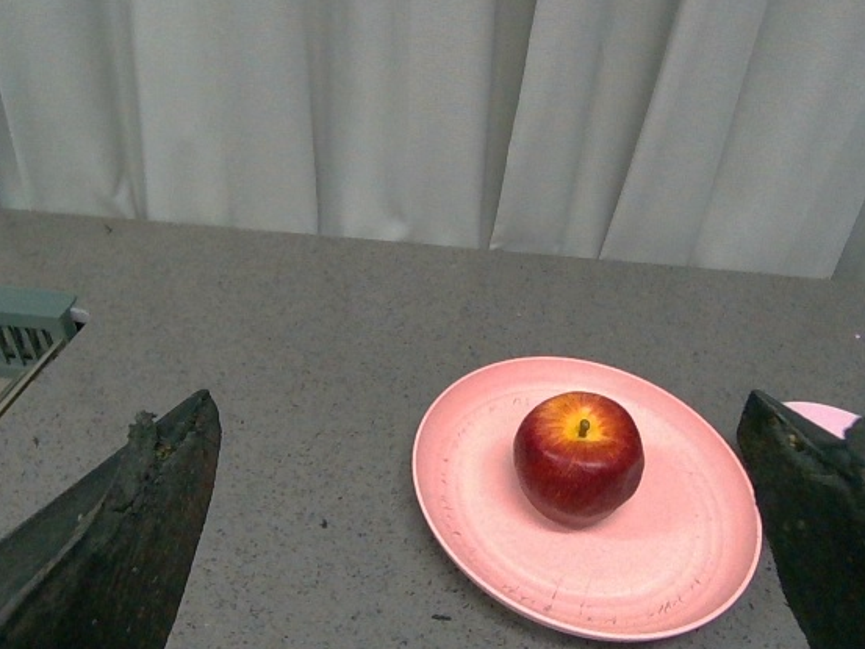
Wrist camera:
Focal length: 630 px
Do you know how wide the apple is? Give it in cm. About 7.9 centimeters, judging by the image.
I'd like the distance from the camera to the plate at pixel (x=671, y=560). Give it in cm. It's 39.1 centimeters away.
Estimate how far the apple at pixel (x=577, y=444) lies from the plate at pixel (x=671, y=560) in the physical scene. Give it in cm. My estimate is 10.1 centimeters.
